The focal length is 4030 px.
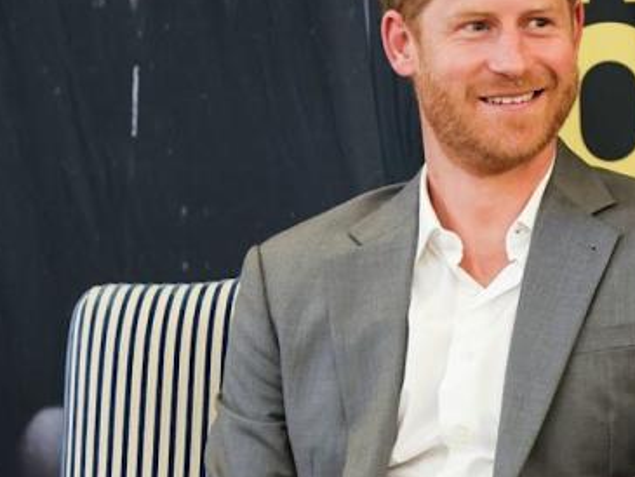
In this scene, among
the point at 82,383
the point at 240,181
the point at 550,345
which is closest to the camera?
the point at 550,345

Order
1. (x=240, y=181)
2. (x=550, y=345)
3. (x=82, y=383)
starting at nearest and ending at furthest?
(x=550, y=345)
(x=82, y=383)
(x=240, y=181)

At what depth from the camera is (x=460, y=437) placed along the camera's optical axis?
218 inches

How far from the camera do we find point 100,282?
25.4 feet

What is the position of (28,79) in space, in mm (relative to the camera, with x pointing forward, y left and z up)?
(7728, 551, 304)

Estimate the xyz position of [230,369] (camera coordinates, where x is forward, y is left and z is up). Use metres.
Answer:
(5.99, 0.13, -0.20)

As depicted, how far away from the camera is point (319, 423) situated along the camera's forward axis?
18.6ft

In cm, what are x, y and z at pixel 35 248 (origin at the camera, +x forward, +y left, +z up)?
(774, 54, -2)

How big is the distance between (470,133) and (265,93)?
1.91m

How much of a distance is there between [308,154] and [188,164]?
0.77 ft

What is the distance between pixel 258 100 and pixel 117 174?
0.31m

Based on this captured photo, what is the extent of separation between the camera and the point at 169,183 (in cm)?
769

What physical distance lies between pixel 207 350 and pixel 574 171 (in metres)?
0.86

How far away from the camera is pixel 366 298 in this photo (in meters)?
5.76

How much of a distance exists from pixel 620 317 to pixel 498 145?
0.35 metres

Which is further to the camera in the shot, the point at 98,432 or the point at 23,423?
the point at 23,423

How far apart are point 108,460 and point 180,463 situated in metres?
0.11

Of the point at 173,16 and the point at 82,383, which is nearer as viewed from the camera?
the point at 82,383

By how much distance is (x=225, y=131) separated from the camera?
7665 mm

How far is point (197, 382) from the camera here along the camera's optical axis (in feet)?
21.1

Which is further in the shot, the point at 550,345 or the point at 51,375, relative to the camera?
the point at 51,375

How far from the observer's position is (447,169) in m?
5.91

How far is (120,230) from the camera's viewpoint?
7.72m
